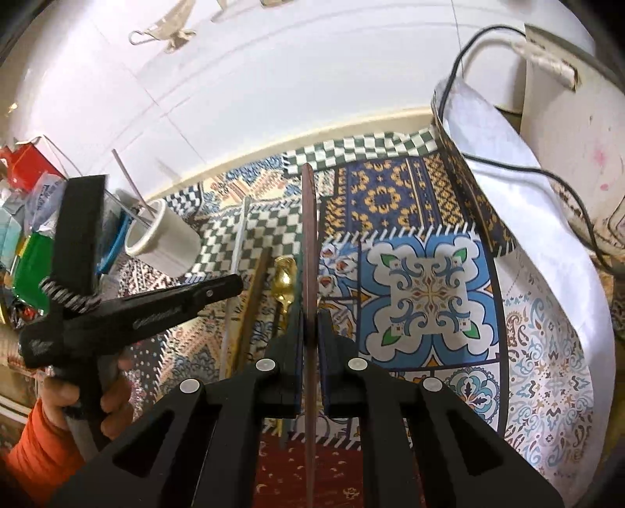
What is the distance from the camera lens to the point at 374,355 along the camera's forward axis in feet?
0.624

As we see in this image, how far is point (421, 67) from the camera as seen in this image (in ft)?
0.690

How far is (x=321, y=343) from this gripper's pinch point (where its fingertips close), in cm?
3.8

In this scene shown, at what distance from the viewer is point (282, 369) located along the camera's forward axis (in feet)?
0.251

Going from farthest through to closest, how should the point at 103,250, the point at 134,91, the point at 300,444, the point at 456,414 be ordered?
the point at 103,250
the point at 134,91
the point at 300,444
the point at 456,414

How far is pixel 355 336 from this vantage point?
0.205 m

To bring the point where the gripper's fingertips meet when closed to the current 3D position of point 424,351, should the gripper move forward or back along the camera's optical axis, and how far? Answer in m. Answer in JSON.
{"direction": "forward", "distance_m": 0.045}

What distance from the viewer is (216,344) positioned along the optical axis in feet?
0.826

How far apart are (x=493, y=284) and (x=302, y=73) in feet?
1.075

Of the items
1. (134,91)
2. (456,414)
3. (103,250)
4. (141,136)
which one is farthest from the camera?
(103,250)

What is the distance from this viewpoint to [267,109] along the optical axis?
0.975 ft

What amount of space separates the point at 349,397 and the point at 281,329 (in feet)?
0.577

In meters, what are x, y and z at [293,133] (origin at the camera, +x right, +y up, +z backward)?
(-0.020, 0.189, -0.332)

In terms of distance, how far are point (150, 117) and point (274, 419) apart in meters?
0.462

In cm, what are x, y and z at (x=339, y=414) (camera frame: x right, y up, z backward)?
(1.0, -5.0, -6.5)

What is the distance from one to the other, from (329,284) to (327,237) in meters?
0.059

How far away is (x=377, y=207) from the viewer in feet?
0.867

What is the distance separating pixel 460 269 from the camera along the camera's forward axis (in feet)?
0.640

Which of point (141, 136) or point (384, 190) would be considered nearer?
point (384, 190)

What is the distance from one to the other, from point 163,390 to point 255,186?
1.081ft

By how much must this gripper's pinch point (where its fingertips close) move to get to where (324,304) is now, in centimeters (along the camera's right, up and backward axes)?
(1.6, -0.9, -9.9)

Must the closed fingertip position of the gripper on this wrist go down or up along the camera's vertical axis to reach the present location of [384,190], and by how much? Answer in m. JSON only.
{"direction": "up", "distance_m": 0.118}

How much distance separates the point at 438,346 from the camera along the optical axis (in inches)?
6.75

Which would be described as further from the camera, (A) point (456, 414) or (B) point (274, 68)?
(B) point (274, 68)

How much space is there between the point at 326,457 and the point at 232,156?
432mm

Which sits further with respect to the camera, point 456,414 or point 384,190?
point 384,190

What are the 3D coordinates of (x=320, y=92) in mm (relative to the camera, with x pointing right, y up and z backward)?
(18, 224, -268)
